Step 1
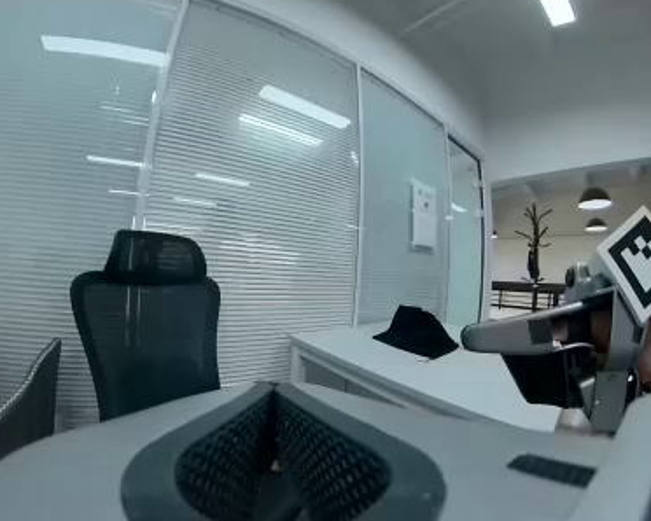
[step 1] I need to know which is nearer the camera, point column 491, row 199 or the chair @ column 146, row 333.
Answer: The chair @ column 146, row 333.
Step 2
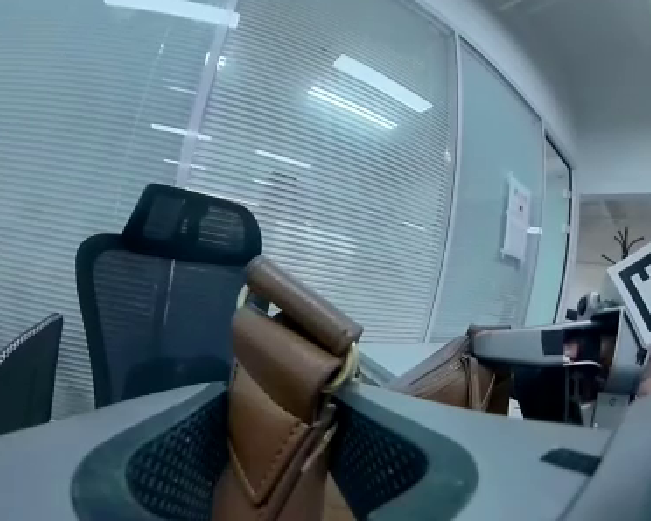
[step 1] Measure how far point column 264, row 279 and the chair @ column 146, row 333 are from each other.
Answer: About 54.0 cm.
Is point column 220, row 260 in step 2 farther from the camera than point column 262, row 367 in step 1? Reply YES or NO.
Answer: NO.
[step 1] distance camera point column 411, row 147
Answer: About 186.0 cm.
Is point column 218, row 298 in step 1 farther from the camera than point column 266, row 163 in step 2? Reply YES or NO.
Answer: YES.
